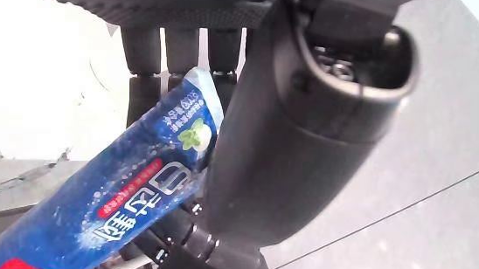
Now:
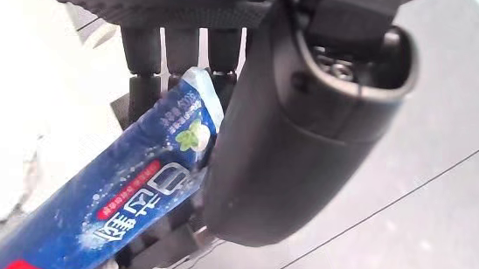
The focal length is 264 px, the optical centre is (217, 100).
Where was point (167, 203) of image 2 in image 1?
on the gripper
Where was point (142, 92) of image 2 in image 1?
on the gripper
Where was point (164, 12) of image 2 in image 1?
on the gripper
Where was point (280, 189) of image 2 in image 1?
on the gripper
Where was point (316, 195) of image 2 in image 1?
moved
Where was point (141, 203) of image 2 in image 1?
on the gripper
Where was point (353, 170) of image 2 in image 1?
on the gripper
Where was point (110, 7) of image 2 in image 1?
on the gripper
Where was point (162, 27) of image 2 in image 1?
on the gripper
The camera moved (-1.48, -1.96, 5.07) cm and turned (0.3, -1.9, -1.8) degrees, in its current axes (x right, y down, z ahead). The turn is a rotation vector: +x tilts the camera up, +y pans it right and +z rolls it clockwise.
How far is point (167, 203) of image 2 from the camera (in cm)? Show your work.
Same point in image 1: it moves with the camera, so can't triangulate
Estimated depth ~ 7.3 cm
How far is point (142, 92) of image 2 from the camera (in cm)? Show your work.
Same point in image 1: it moves with the camera, so can't triangulate
Estimated depth ~ 5.3 cm
